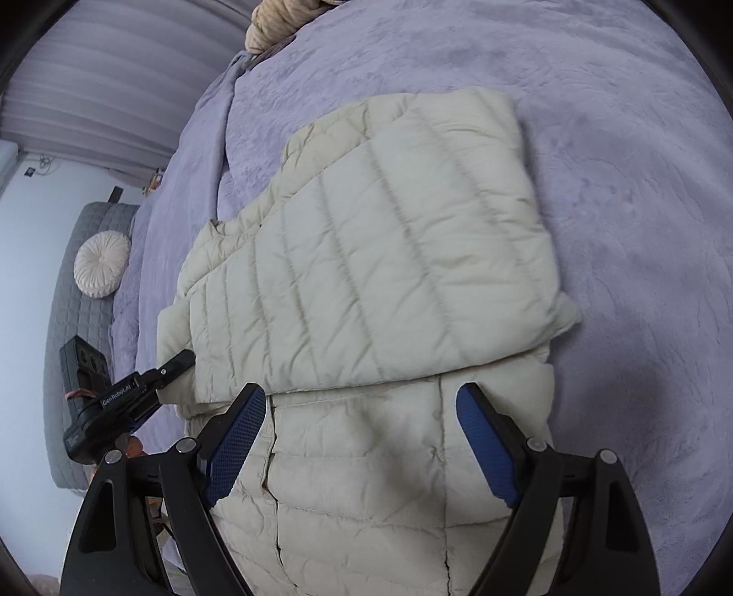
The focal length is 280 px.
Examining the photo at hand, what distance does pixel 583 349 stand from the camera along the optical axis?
10.3cm

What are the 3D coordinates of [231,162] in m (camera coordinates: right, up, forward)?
(-0.217, 0.254, 0.393)

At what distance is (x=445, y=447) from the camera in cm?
11.9

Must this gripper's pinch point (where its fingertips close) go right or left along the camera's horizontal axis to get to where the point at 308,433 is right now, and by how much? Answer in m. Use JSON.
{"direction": "left", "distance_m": 0.036}

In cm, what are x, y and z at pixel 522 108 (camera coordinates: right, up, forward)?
(11.1, 13.9, 13.0)

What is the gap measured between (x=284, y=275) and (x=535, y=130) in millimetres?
197

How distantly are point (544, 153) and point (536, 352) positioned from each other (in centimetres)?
12.0

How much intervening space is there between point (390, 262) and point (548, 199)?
9.9 centimetres

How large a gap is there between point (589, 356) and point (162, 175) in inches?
92.23

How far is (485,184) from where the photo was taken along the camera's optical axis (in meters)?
0.116

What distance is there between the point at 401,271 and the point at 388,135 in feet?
0.321

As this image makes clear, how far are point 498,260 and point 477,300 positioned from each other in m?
0.020

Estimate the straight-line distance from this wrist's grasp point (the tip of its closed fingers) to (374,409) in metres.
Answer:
0.026

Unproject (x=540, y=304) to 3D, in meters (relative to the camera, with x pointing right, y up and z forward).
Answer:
(0.073, 0.003, 0.097)

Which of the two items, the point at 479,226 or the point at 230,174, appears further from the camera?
the point at 230,174

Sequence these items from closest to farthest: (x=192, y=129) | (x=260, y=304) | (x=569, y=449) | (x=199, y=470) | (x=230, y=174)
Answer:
(x=199, y=470) → (x=569, y=449) → (x=260, y=304) → (x=230, y=174) → (x=192, y=129)

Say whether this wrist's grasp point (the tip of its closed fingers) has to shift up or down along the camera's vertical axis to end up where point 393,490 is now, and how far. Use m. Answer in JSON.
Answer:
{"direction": "down", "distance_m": 0.057}

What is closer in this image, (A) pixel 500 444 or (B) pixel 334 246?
(A) pixel 500 444

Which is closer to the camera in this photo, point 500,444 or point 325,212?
point 500,444

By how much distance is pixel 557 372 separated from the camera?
10.9 centimetres

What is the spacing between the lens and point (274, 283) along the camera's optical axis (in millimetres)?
192

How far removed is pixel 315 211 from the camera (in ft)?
0.591

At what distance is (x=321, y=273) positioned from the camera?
0.168 m

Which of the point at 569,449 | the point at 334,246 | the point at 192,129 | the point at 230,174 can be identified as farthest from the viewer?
the point at 192,129

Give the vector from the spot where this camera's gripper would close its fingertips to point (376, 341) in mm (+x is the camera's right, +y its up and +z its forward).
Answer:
(7, 22, 12)

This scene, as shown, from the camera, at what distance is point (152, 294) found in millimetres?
586

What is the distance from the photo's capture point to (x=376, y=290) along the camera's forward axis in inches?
5.70
